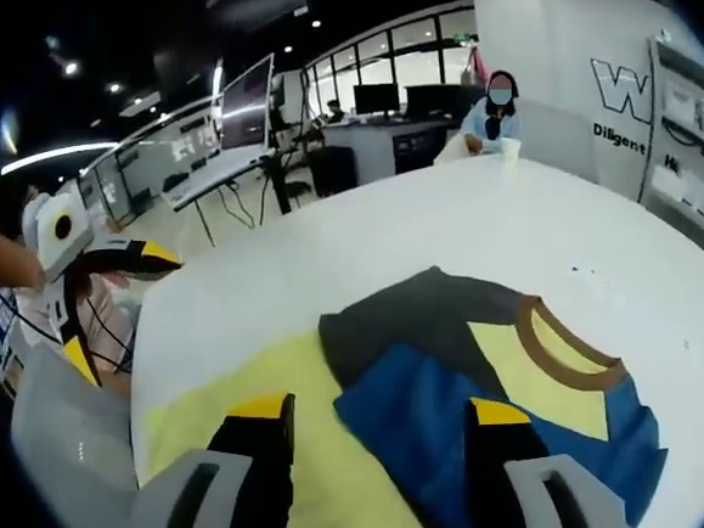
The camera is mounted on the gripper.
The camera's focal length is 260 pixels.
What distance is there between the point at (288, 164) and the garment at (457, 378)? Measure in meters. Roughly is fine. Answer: approximately 4.45 m
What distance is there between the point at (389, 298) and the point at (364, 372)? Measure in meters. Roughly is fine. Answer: approximately 0.08 m
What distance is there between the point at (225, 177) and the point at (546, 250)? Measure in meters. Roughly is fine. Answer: approximately 0.60 m
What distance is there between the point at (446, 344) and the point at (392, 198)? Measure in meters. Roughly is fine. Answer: approximately 0.36 m
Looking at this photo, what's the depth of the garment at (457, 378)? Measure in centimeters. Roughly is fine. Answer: approximately 18 cm
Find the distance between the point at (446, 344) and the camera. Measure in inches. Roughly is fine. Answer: approximately 8 in
